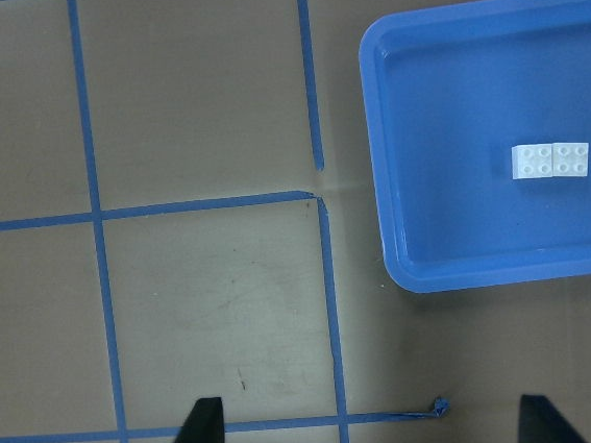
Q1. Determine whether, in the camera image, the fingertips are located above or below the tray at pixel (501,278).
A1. below

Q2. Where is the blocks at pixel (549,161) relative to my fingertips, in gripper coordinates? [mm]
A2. 192mm to the right, 89mm up and 311mm forward

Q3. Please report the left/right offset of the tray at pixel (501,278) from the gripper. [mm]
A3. 145mm to the right

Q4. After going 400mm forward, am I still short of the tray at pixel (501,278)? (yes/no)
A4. no

